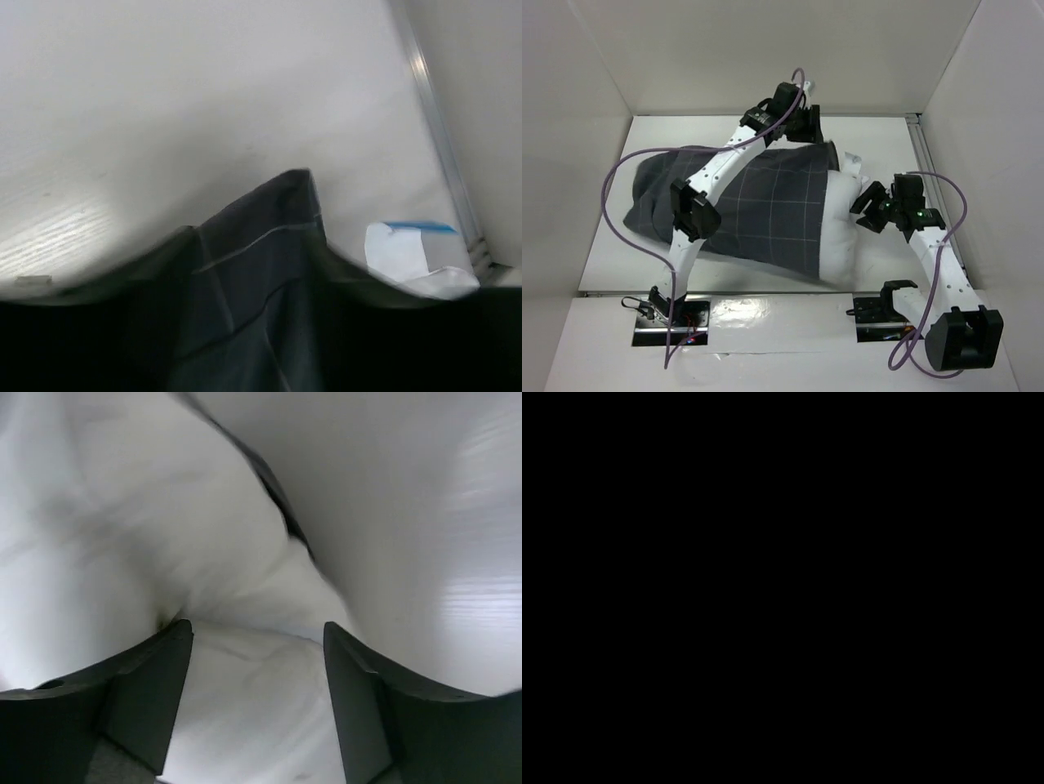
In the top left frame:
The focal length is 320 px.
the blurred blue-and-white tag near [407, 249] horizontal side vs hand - right
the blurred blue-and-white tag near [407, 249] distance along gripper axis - 6.8 inches
